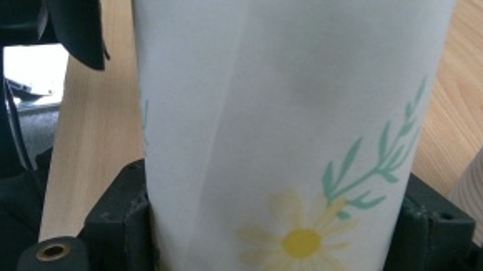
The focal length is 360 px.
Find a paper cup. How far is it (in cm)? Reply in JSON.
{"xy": [290, 47], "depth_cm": 4.7}
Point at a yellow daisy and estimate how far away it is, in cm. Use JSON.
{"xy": [297, 248], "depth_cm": 6.3}
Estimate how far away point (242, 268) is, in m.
0.065
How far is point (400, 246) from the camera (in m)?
0.078
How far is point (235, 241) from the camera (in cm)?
6.3
